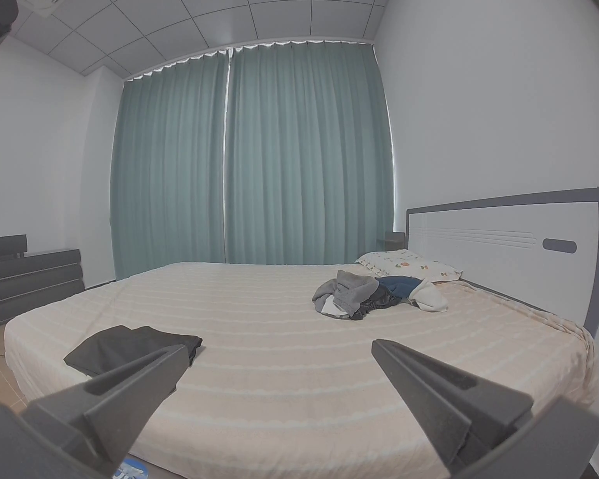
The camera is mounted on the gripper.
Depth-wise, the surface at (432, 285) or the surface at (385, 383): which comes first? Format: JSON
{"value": "surface at (385, 383)"}
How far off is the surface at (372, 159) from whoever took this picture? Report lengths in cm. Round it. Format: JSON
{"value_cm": 191}
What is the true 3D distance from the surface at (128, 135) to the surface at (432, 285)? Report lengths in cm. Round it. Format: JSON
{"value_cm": 325}
